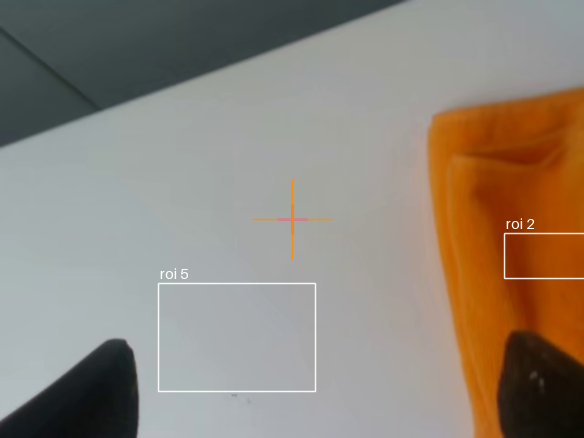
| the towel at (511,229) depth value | 27 cm |
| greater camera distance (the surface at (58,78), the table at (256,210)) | the surface at (58,78) |
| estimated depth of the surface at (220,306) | 31 cm |
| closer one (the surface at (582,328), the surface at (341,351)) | the surface at (582,328) |
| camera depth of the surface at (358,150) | 32 cm |
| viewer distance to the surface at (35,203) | 33 cm |
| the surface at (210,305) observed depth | 31 cm |
